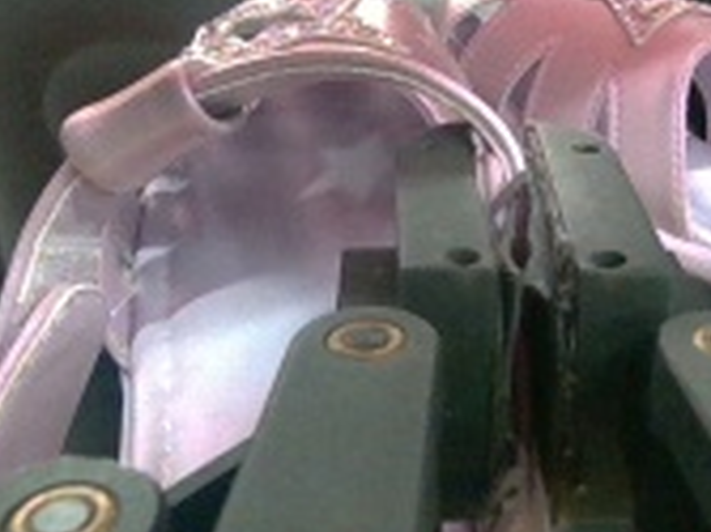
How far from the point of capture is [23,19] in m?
0.23

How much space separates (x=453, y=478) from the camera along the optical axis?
0.277 feet

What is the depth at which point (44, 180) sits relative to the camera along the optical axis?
0.21m

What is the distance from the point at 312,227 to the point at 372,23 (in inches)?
1.28

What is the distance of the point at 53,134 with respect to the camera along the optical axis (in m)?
0.22

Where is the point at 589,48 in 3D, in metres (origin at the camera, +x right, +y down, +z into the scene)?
(0.047, -0.044, 0.181)

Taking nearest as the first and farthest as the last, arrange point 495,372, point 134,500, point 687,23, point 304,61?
point 134,500, point 495,372, point 304,61, point 687,23

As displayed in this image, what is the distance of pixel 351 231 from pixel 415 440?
7.6 cm

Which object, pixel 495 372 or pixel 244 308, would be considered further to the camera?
pixel 244 308

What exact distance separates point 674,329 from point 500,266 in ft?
0.06

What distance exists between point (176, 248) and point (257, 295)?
0.01 meters

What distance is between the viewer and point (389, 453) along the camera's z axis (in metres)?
0.07

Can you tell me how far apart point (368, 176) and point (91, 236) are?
0.04 metres

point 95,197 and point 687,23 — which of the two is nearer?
point 95,197

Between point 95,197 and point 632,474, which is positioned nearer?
point 632,474

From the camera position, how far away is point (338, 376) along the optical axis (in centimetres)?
7.3

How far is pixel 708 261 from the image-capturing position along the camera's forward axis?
0.577 ft

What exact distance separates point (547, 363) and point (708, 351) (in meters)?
0.02

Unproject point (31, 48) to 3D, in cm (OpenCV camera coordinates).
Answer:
(-7.6, -5.2, 22.5)

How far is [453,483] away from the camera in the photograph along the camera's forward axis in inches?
3.32

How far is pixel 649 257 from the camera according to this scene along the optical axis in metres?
0.08

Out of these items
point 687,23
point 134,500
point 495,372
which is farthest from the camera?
point 687,23

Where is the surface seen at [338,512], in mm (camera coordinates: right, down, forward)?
(-1, 16, 60)
